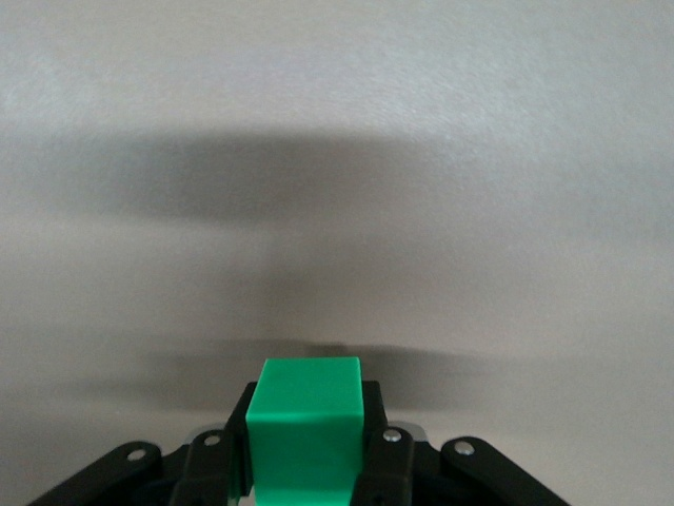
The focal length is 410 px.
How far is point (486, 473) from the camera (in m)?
0.097
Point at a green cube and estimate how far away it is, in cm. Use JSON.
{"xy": [305, 415], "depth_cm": 11.6}
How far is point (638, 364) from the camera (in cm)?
16.1
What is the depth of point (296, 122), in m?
0.142
